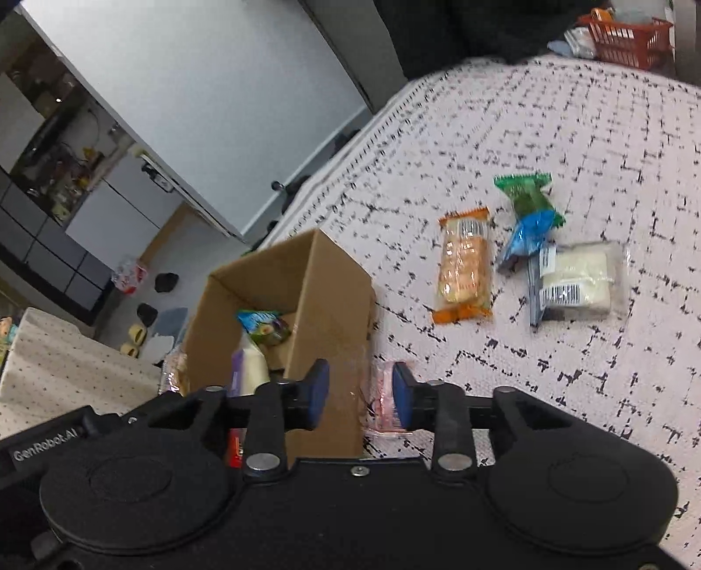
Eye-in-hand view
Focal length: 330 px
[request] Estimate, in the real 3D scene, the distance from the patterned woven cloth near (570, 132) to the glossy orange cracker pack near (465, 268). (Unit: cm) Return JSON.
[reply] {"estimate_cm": 22.0}
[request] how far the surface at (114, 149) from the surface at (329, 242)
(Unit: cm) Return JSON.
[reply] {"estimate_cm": 273.1}
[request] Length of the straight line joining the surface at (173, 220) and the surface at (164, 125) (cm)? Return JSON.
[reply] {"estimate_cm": 135.9}
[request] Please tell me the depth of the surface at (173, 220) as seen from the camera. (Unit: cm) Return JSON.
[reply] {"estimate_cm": 214.6}
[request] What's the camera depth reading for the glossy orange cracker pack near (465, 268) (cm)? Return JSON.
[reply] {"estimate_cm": 24.9}
